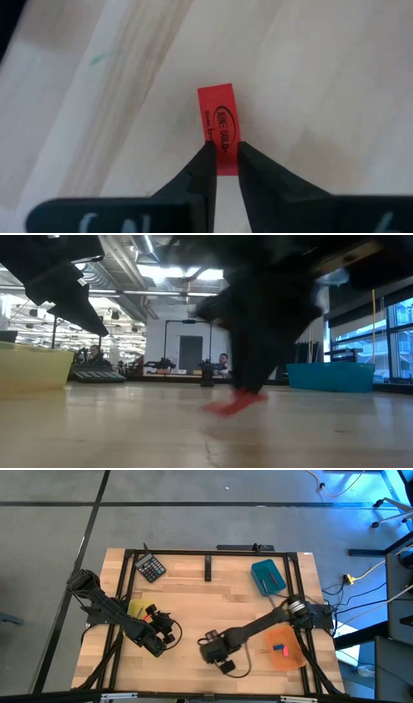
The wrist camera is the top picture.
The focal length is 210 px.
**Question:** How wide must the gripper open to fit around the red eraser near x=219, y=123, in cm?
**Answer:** 1.7 centimeters.

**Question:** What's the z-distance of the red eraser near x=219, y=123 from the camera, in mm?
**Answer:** 98 millimeters.

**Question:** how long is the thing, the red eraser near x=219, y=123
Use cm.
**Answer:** 4.3 centimeters.

